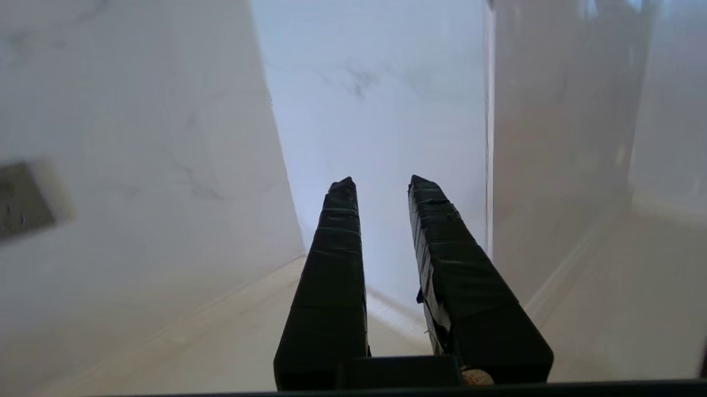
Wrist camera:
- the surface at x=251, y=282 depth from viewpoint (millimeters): 741
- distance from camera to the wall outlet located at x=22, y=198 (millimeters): 492
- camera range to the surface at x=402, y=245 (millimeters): 538
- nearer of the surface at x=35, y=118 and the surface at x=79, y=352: surface at x=35, y=118
